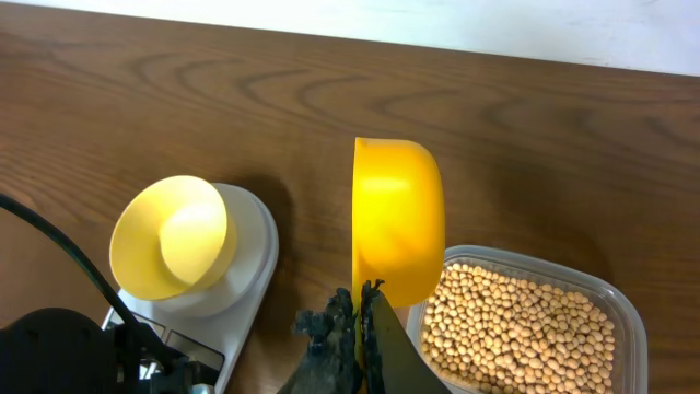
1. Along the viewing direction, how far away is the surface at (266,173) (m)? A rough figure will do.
0.43 m
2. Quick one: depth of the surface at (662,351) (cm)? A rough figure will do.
30 cm
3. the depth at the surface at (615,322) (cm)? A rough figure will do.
26 cm
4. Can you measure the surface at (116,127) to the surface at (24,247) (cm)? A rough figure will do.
19 cm
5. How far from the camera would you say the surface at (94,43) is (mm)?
592 mm
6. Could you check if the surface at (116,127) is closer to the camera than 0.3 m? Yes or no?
no
